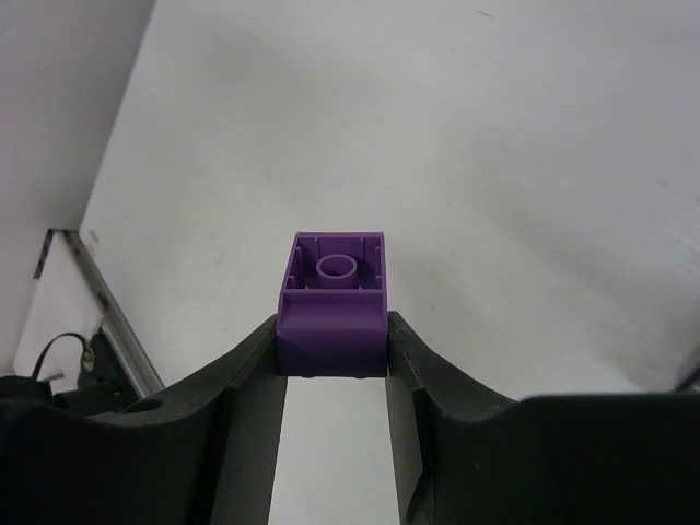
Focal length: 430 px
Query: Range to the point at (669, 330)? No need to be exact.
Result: 19 cm.
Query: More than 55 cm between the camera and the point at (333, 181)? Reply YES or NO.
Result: NO.
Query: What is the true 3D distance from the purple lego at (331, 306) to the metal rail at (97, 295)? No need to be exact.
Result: 51 cm.
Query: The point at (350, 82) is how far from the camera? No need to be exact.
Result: 31 cm.
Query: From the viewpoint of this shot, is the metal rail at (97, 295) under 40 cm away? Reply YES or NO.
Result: NO.
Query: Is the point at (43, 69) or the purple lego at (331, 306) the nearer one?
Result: The purple lego at (331, 306).
